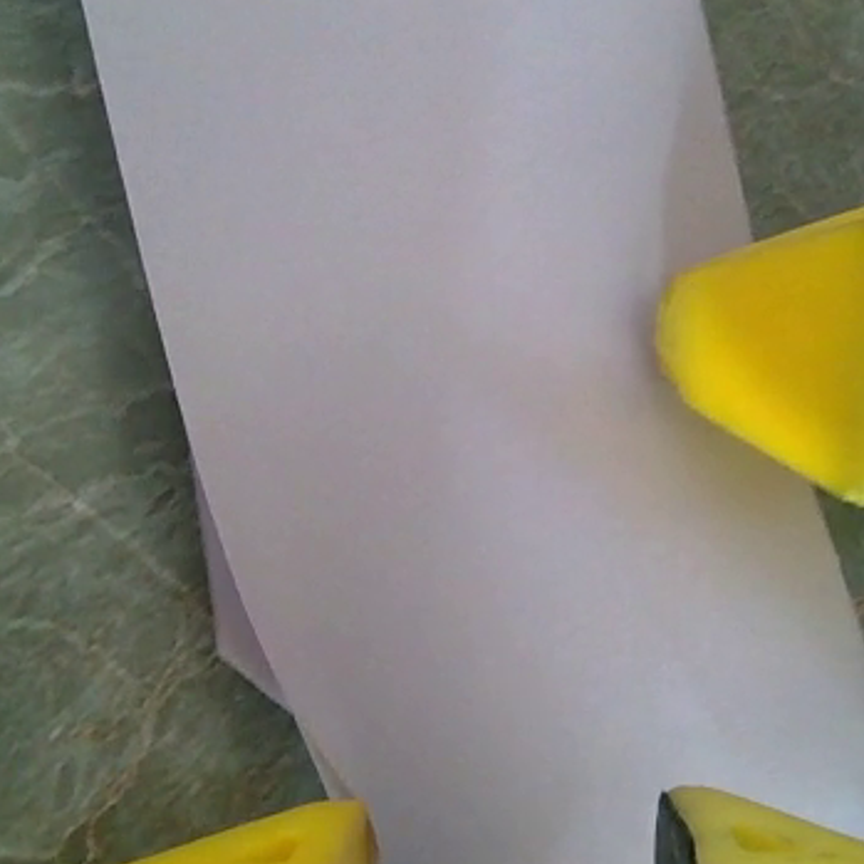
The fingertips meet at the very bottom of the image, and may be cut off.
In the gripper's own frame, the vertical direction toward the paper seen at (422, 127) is up.
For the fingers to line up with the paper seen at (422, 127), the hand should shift 0.5 in left.
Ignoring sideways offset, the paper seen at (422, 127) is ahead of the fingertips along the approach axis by 2.5 in.
